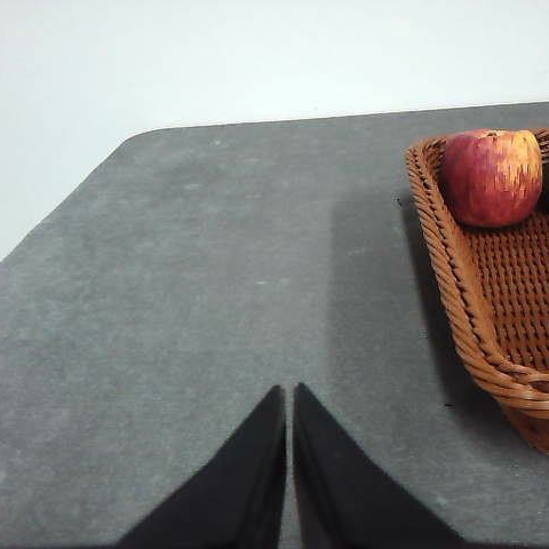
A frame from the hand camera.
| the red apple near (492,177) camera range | 358 millimeters |
